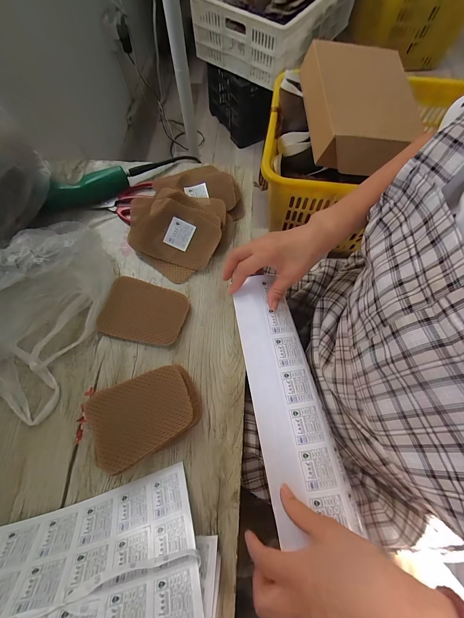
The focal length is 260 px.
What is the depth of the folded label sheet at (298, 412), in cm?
32.9
